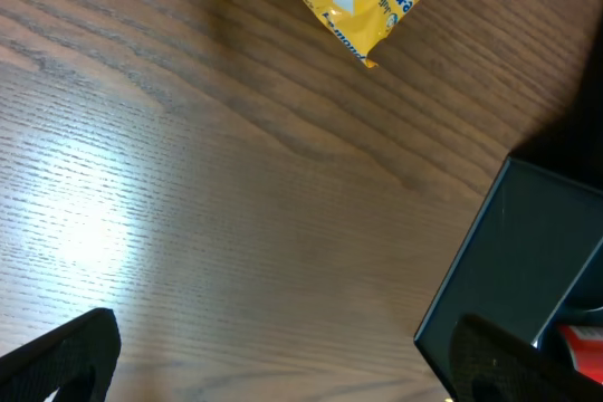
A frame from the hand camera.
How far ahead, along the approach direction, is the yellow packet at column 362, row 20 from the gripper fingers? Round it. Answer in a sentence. Counting only the direction the gripper points, the yellow packet at column 362, row 20 is ahead of the jaw tips by 0.13m.
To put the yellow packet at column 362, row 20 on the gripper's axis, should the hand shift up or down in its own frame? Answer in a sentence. To aim directly at the yellow packet at column 362, row 20, the end effector must shift, in its own frame, up.
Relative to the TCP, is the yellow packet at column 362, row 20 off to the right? Yes
